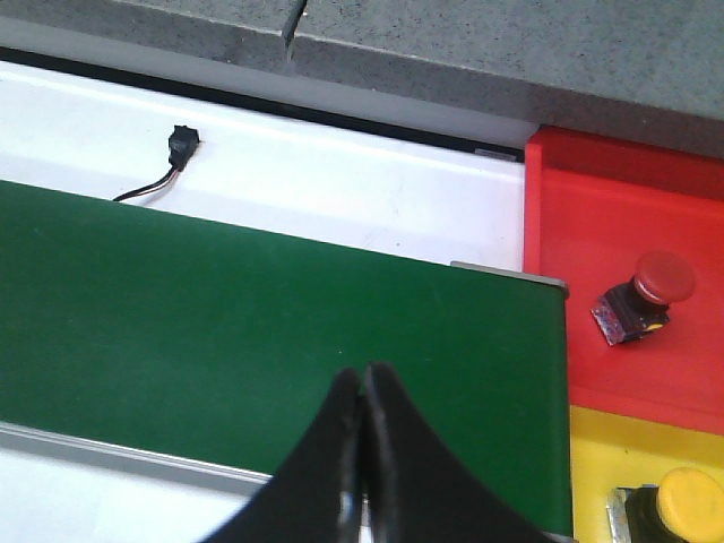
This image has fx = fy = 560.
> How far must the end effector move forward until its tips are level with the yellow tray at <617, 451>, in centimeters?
It's 21.1 centimeters.
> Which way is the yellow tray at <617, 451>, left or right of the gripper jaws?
Pretty sure it's right.
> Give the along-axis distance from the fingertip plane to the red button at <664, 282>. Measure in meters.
0.239 meters ahead.
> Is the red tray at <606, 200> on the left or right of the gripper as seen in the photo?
I'd say right.
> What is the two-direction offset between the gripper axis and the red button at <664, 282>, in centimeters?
Aligning the claw with the red button at <664, 282> in the gripper's frame takes 19.4 centimeters to the right and 7.1 centimeters down.
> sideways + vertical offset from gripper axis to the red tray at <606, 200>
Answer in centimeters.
The sideways and vertical offset from the gripper's axis to the red tray at <606, 200> is 21.6 centimeters to the right and 5.6 centimeters down.
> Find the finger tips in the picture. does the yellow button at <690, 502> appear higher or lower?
The yellow button at <690, 502> is lower in the picture.
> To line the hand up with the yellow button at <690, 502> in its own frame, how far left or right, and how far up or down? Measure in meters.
It's 0.168 meters to the right and 0.149 meters down in the gripper's frame.
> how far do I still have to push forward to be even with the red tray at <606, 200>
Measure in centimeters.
Estimated 39.0 centimeters.
